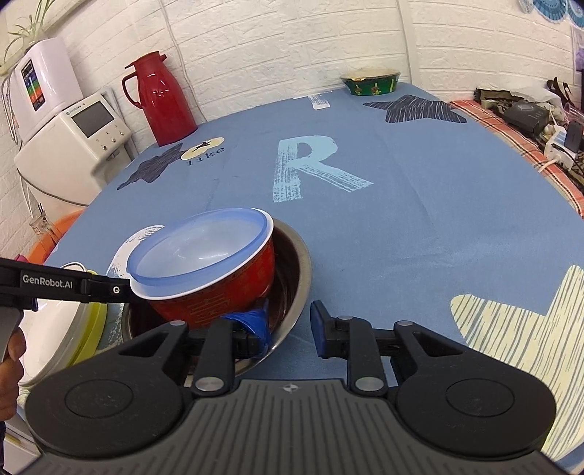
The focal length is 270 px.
[request] Compute the depth of the translucent blue bowl near <204, 252> in camera coordinates. Measure in meters.
[reply] approx. 0.18 metres
[request] So is the white appliance near <73, 146> further from the camera than 1.3 metres, would you say? Yes or no?
[reply] no
[request] How far is it from the green patterned bowl near <370, 82> over to the red bowl near <219, 292>? Measure in meters.
[reply] approx. 0.64 metres
[request] Work out whether the red bowl near <219, 292> or the red thermos near <160, 98> is the more distant one.
[reply] the red thermos
[request] In this photo, does the green patterned bowl near <370, 82> lie less than 0.9 metres from the point the shot was taken from? Yes or no?
[reply] yes
[request] depth from camera for pixel <236, 133>
Measure in meters.
[reply] approx. 0.57 metres
